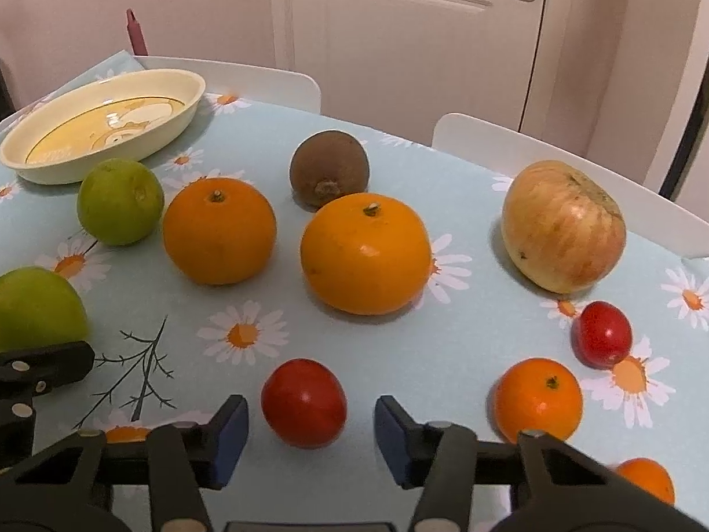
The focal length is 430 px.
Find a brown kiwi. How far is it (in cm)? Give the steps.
Position in the image: (330, 167)
Endpoints: (290, 180), (365, 153)
Span in the image = √((365 - 290)² + (180 - 153)²) = 80 px
Physical span ≈ 4.9 cm
Depth = focal length · physical span / span in the image = 430 · 4.9 / 80 = 26.3 cm
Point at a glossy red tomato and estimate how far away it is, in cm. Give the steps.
Position in the image: (304, 405)
Endpoints: (273, 372), (337, 436)
Span in the image = √((337 - 273)² + (436 - 372)²) = 91 px
Physical span ≈ 3.3 cm
Depth = focal length · physical span / span in the image = 430 · 3.3 / 91 = 15.6 cm
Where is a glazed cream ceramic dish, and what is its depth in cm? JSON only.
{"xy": [130, 115], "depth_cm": 37.0}
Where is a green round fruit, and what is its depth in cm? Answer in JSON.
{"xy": [121, 199], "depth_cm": 21.7}
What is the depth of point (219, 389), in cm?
17.9
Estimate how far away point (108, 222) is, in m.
0.22
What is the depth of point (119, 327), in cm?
20.4
